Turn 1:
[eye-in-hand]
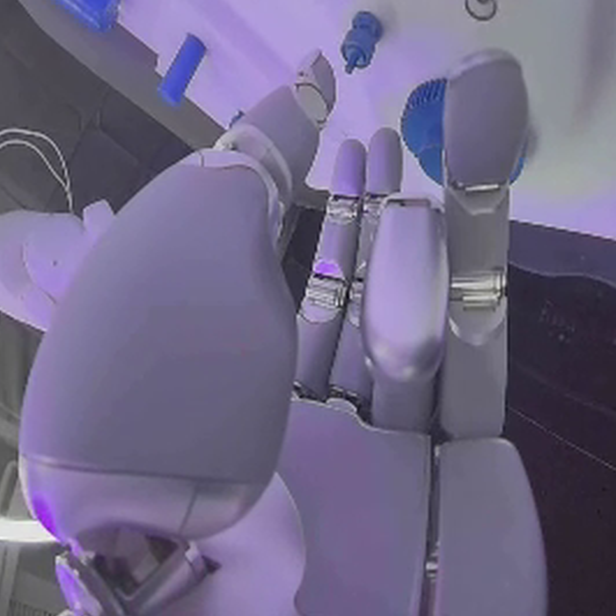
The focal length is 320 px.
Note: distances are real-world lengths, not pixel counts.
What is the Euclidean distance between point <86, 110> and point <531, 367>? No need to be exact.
Around 1.61 m.

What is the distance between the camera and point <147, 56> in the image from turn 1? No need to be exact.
Maybe 0.29 m.

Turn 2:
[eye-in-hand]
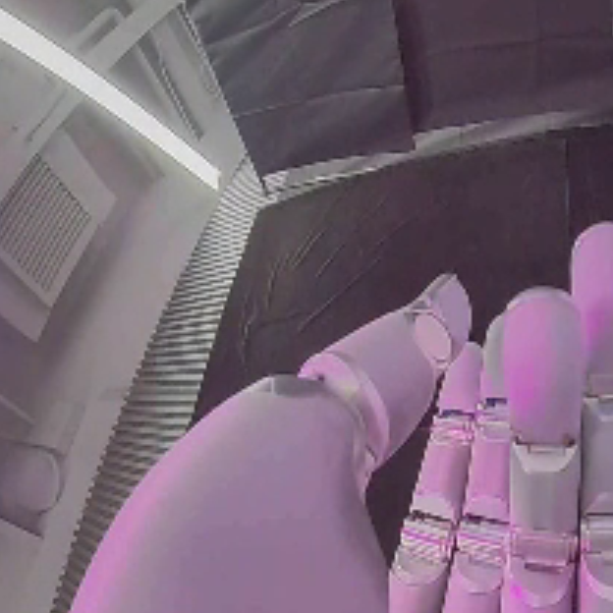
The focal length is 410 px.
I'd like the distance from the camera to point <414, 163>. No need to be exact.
Its depth is about 1.23 m.

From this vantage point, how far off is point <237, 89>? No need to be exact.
Maybe 1.17 m.

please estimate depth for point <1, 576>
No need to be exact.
Estimated at 1.28 m.

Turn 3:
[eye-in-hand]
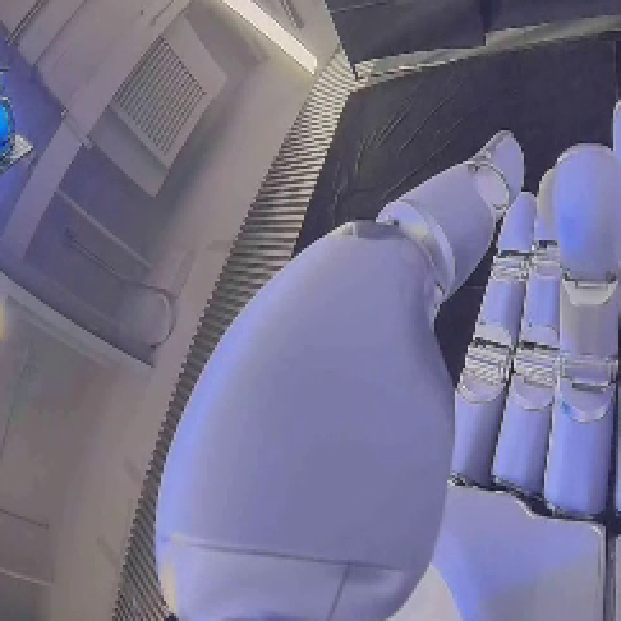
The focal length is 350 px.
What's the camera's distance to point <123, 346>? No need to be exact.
Maybe 1.80 m.

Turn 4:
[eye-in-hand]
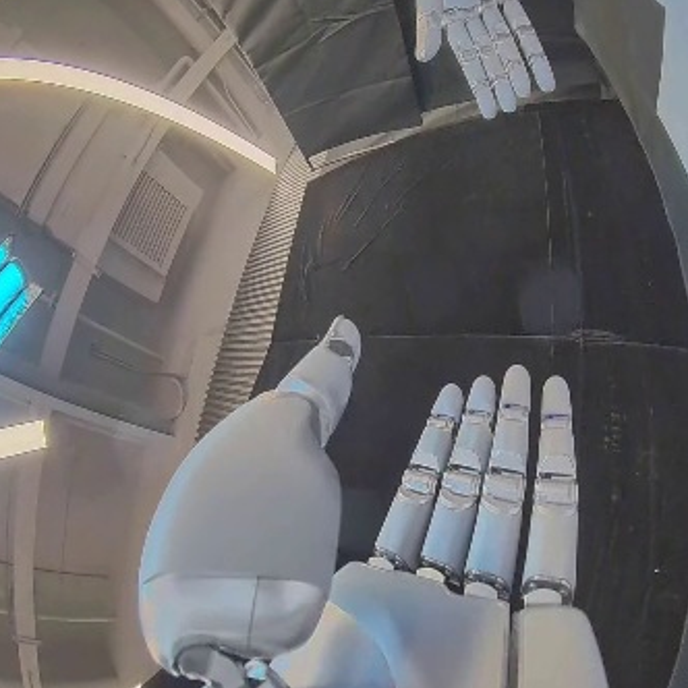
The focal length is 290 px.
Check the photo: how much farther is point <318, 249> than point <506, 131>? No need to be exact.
Around 0.31 m deeper.

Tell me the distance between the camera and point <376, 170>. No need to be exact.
Maybe 1.11 m.

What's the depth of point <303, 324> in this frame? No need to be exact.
1.04 m.

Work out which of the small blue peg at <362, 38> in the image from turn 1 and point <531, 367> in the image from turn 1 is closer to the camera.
The small blue peg at <362, 38> in the image from turn 1 is closer.

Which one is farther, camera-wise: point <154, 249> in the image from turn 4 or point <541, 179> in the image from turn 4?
Point <154, 249> in the image from turn 4 is deeper.

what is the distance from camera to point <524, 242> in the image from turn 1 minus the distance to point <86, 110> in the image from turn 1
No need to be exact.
Estimated -0.77 m.

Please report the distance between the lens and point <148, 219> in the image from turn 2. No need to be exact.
I'd estimate 2.24 m.

